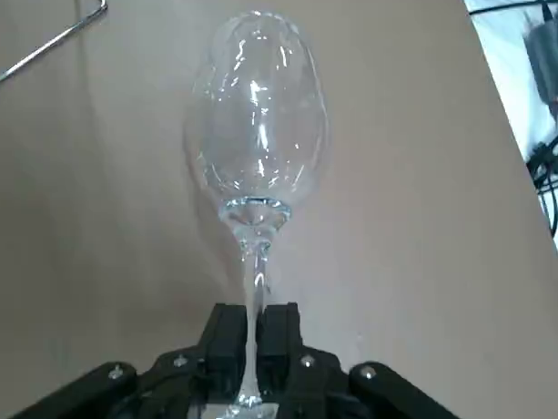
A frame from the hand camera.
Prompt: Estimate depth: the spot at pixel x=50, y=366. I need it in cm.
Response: 30.1cm

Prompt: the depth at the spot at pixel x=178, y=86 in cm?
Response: 36.2cm

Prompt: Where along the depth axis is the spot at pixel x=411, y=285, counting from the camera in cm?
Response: 35.2cm

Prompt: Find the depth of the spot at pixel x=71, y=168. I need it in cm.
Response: 33.3cm

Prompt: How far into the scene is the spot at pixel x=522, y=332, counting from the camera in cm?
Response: 35.6cm

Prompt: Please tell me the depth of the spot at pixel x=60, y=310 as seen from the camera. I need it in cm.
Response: 31.0cm

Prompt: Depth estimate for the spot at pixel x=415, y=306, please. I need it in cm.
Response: 34.9cm

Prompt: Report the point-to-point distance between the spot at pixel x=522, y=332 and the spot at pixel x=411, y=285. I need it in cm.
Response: 12.6cm

